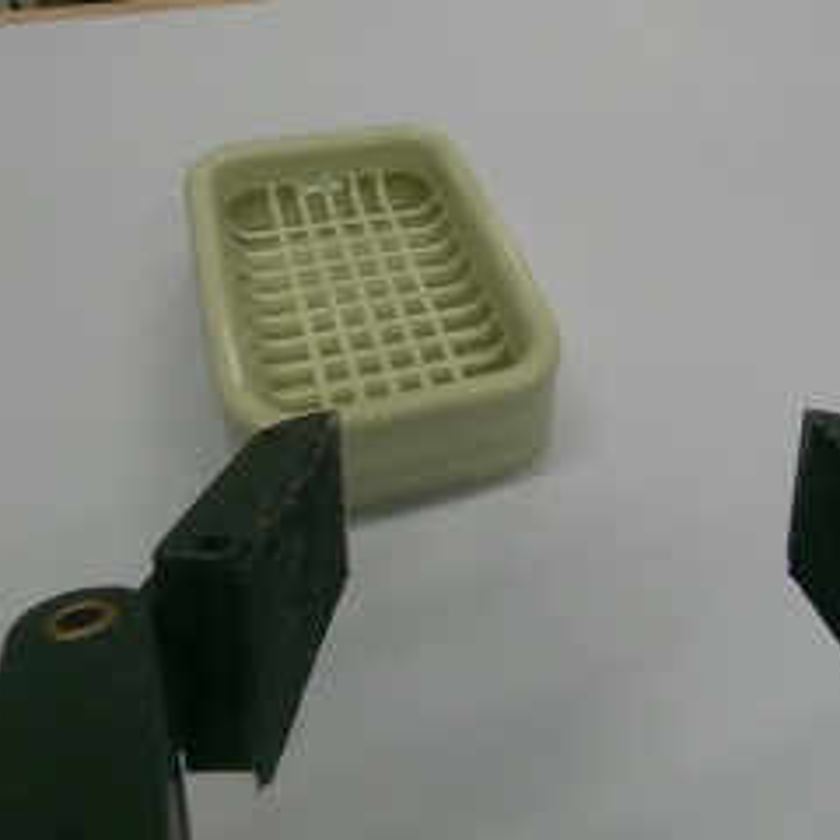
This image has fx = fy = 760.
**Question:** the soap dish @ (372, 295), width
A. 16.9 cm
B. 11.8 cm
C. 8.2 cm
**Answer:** C

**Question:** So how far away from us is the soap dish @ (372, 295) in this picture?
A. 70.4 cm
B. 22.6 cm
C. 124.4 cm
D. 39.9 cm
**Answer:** B

